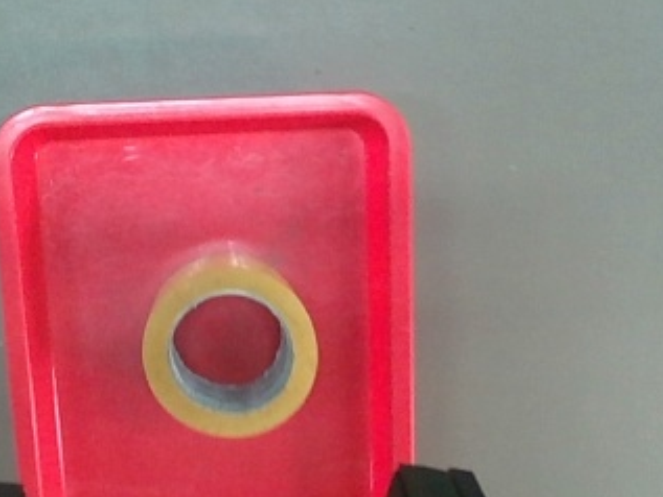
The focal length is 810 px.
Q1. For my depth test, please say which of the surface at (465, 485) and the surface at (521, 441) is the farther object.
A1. The surface at (521, 441).

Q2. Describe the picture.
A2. A roll of yellowish tape lies in a red tray on a plain grey surface, with dark gripper parts at the bottom edge.

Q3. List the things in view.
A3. A red tray, a roll of tape, a grey surface and black gripper fingers.

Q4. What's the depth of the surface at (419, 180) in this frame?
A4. 55.9 cm.

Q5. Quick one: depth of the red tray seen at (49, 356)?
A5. 53.0 cm.

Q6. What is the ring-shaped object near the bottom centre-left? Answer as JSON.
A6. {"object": "roll of tape"}

